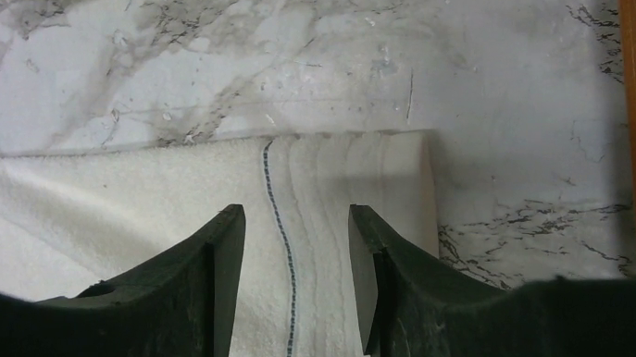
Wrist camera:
Q1. Is the tool tip left of the white towel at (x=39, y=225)? (yes/no)
A1. No

Q2. Robot, how far forward along the approach axis is the white towel from your fingertips? No need to be exact. Write numbers in words.
A2. Seventy-three millimetres

